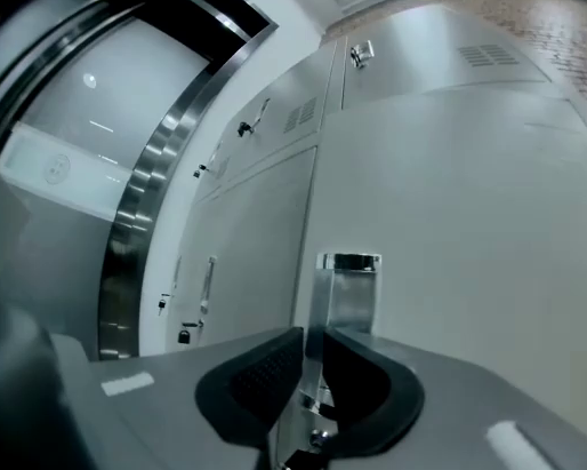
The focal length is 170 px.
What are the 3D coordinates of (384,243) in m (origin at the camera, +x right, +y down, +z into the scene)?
(0.069, 0.006, 0.120)

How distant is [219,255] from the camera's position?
30.7cm

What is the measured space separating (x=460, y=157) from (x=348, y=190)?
10.0cm

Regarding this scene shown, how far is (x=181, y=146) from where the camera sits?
0.596 meters

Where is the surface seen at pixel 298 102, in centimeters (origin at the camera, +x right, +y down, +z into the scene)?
(0.4, -25.7, 29.0)

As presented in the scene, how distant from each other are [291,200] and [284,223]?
0.030 m

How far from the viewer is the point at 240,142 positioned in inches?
17.27

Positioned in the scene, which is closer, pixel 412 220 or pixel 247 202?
pixel 412 220

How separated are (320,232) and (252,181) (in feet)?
0.619

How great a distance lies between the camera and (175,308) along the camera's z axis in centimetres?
46.9

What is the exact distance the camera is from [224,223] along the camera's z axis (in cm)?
33.2

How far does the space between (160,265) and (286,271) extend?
617 millimetres

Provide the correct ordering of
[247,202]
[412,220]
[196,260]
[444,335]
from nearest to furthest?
1. [444,335]
2. [412,220]
3. [247,202]
4. [196,260]

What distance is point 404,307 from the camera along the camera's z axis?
97 mm

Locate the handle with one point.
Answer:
(350, 287)

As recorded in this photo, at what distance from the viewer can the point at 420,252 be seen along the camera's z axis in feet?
0.327

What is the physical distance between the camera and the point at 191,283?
39.3 cm

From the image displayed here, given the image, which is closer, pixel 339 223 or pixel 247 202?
pixel 339 223
